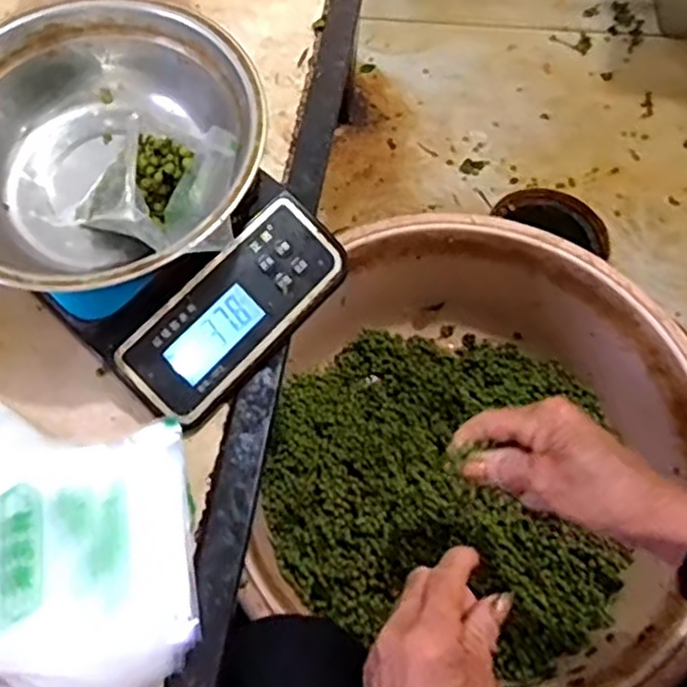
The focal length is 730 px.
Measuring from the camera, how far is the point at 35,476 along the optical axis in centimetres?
39.2

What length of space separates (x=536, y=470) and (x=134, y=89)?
1.056 ft

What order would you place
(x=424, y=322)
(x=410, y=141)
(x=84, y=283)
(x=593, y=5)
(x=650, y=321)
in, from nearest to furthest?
(x=84, y=283) < (x=650, y=321) < (x=424, y=322) < (x=410, y=141) < (x=593, y=5)

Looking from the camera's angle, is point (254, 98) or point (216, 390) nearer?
point (254, 98)

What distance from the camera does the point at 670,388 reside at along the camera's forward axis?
1.962ft

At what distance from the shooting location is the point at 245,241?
1.436 ft

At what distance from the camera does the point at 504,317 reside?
700mm

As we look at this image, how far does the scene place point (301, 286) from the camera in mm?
446

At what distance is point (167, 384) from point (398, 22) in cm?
90.1

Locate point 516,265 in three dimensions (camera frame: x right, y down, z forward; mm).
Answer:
(148, -69, 647)

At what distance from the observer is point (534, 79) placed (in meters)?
1.088

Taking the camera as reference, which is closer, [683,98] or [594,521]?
[594,521]

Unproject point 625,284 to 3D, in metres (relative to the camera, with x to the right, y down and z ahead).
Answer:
(0.223, -0.049, 0.606)

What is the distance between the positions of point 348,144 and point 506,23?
0.335m

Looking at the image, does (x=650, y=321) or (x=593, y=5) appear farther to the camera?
(x=593, y=5)

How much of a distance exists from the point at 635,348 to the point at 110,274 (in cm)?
45.0

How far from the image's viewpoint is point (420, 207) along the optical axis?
3.297ft

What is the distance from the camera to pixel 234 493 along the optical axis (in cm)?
42.0

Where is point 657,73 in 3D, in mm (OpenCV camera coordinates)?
(470, -408, 1110)

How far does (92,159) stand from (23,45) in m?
0.077

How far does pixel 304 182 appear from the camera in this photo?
49.0cm

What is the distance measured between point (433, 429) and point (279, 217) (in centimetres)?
30.9

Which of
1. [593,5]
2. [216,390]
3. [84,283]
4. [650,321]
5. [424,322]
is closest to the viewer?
[84,283]
